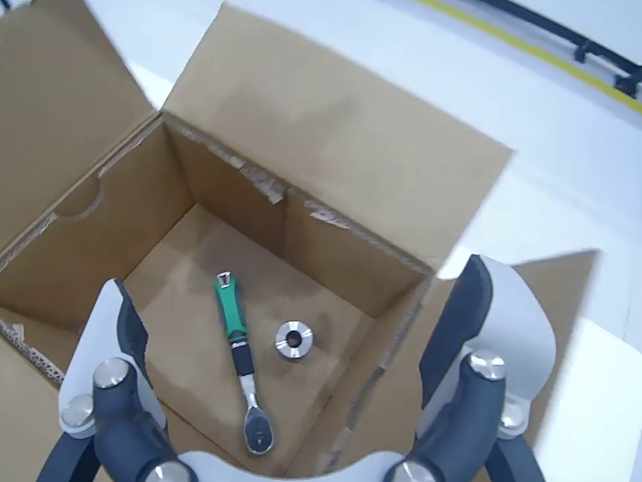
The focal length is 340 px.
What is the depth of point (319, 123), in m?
0.295
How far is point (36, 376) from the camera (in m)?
0.227
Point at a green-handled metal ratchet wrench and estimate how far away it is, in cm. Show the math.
Pixel: (257, 426)
Endpoints: (225, 271), (262, 454)
Size in pixels = sqrt((262 - 225)**2 + (454 - 271)**2) = 187 px
Actual size ~ 19.6 cm
Distance from the camera = focal length * actual size / size in pixels = 340 * 19.6 / 187 = 35.6 cm
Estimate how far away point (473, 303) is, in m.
0.087
